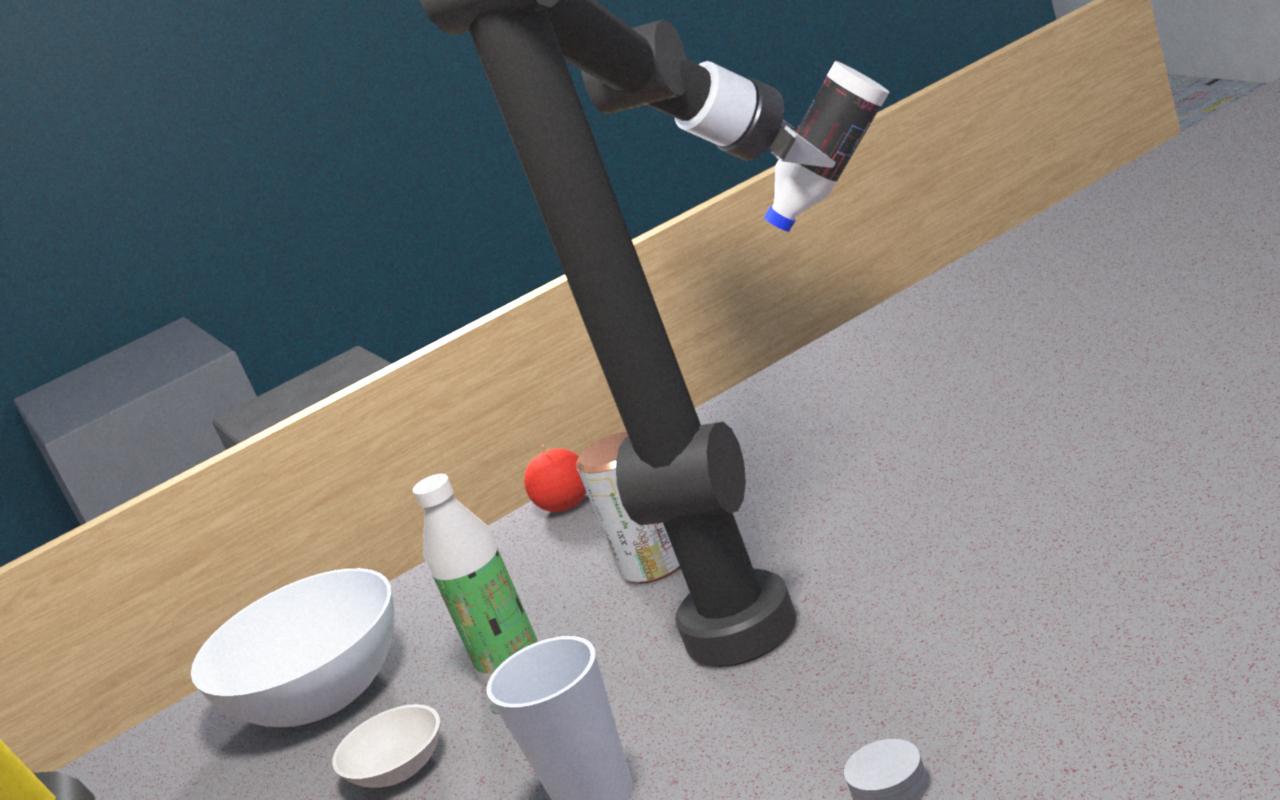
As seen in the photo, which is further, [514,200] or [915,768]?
[514,200]

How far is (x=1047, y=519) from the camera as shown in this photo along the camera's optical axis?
1.364 metres

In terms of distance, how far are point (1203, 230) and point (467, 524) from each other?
0.869 metres

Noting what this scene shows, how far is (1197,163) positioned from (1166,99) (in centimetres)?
46.4

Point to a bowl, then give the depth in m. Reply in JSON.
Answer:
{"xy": [298, 646], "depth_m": 1.569}

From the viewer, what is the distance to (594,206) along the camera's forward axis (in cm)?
119.9

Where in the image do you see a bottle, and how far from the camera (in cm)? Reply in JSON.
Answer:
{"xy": [472, 579], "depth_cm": 138.1}

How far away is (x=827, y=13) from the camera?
4.928 metres

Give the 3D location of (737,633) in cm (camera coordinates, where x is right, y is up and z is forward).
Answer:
(7.5, -18.1, 131.2)

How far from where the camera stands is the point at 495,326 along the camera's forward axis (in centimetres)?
196.4

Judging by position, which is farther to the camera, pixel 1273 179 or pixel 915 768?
pixel 1273 179

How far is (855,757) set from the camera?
3.732 feet

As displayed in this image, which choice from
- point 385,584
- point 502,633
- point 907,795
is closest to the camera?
point 907,795

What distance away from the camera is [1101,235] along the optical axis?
184.6cm

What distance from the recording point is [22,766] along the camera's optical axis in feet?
3.939

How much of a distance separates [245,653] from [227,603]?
0.344 meters

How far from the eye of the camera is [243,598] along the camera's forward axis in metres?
1.888

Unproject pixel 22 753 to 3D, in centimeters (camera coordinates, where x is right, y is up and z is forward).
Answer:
(-65.9, -37.7, 180.9)

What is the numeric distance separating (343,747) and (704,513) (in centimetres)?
35.9
